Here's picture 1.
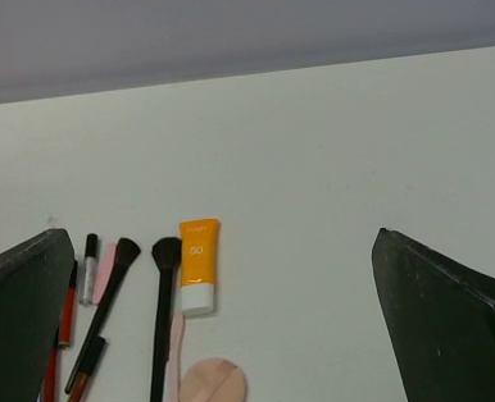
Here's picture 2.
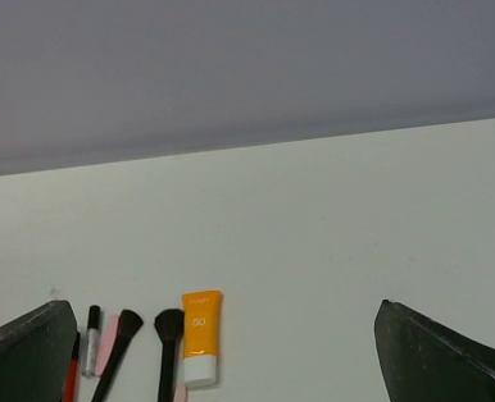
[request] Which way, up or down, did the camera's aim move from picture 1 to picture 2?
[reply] up
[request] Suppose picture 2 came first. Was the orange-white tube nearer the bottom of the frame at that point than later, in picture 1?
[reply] yes
